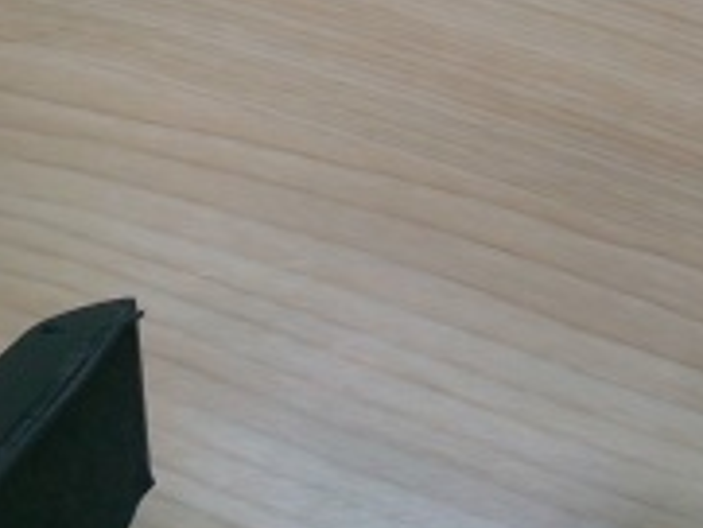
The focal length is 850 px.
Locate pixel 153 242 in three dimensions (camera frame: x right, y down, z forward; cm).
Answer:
(-3.5, -0.4, 15.3)

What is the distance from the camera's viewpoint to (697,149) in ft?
0.51

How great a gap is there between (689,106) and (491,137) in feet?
0.13

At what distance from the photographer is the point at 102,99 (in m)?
0.17

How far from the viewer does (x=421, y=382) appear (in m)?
0.14

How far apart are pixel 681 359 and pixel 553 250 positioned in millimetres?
28

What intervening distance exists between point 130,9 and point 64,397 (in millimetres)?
132

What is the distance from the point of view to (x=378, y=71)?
17.2cm

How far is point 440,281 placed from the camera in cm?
14.5

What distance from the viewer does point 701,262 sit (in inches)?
5.64

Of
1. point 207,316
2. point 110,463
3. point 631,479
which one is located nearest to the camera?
point 110,463

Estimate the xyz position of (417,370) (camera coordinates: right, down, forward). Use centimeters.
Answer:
(1.1, 1.7, 13.6)

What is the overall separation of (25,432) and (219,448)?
63 mm

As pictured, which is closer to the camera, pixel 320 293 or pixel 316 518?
pixel 316 518

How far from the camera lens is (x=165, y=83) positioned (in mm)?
175

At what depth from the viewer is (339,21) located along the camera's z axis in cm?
18.1

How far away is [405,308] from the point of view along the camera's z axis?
14.2cm

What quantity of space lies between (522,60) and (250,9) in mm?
60

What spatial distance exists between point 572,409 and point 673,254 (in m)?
0.04

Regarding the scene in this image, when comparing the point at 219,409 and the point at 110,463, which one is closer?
the point at 110,463

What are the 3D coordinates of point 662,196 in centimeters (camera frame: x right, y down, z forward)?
(5.6, -1.2, 15.1)

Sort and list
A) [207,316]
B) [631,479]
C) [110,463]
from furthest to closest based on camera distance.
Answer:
[207,316] > [631,479] > [110,463]
